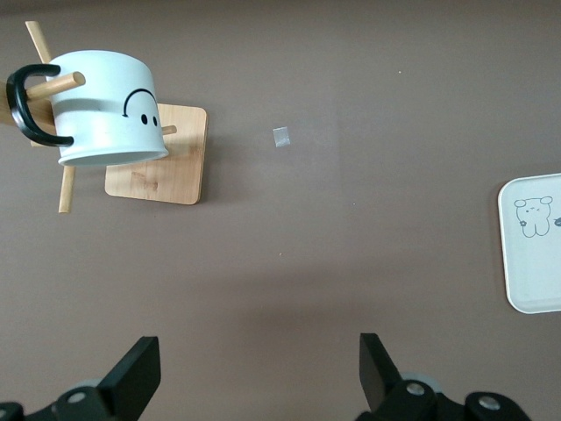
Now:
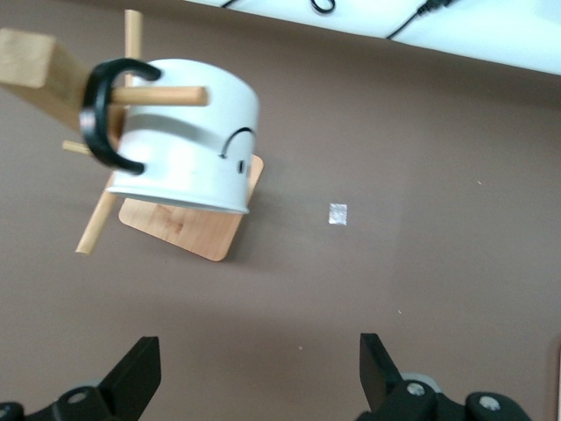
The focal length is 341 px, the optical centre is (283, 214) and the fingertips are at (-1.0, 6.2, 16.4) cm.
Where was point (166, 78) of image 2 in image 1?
[62, 70]
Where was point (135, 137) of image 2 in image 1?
[61, 119]
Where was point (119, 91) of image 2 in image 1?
[30, 90]
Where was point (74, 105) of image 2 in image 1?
[7, 109]
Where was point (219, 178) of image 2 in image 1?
[129, 131]
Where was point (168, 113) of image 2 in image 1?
[73, 96]
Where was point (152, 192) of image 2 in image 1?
[85, 154]
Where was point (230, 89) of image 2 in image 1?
[115, 63]
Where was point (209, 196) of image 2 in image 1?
[126, 146]
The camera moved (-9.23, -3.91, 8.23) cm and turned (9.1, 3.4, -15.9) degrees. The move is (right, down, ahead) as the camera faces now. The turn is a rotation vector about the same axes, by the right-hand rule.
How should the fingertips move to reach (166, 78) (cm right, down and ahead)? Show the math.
Match in image 1: (62, 70)
Lens distortion: small
With the camera's turn undone = (62, 70) rotated by (-9.1, -3.4, 15.9) degrees = (88, 71)
Disparity in x = 88 - 166 = -78 px
Pixels from centre = 88 - 283 = -195 px
Depth = (focal length × move right - pixels from centre × move ahead) / disparity = (341 × (-9.23) - (-195) × 8.23) / (-78) = (-3147.43 - (-1604.85)) / (-78) = -1542.58 / (-78) = 19.8 cm
Right of the camera = (x - centre x) × depth / focal length = (166 - 283) × 19.8 / 341 = -6.8 cm
Down from the camera = (y - centre y) × depth / focal length = (78 - 214) × 19.8 / 341 = -7.9 cm
From the fingertips = (right, down, depth) - fingertips = (-6.8, -7.9, 19.8) - (-1.0, 6.2, 16.4) = (-5.8, -14.1, 3.4) cm
Would the fingertips close on that exact spot? no
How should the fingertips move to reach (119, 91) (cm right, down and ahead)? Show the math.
Match in image 1: (30, 90)
Lens distortion: small
With the camera's turn undone = (30, 90) rotated by (-9.1, -3.4, 15.9) degrees = (50, 79)
Disparity in x = 50 - 119 = -69 px
Pixels from centre = 50 - 283 = -233 px
Depth = (focal length × move right - pixels from centre × move ahead) / disparity = (341 × (-9.23) - (-233) × 8.23) / (-69) = (-3147.43 - (-1917.59)) / (-69) = -1229.84 / (-69) = 17.8 cm
Right of the camera = (x - centre x) × depth / focal length = (119 - 283) × 17.8 / 341 = -8.6 cm
Down from the camera = (y - centre y) × depth / focal length = (91 - 214) × 17.8 / 341 = -6.4 cm
From the fingertips = (right, down, depth) - fingertips = (-8.6, -6.4, 17.8) - (-1.0, 6.2, 16.4) = (-7.6, -12.6, 1.4) cm
Would the fingertips close on that exact spot? no
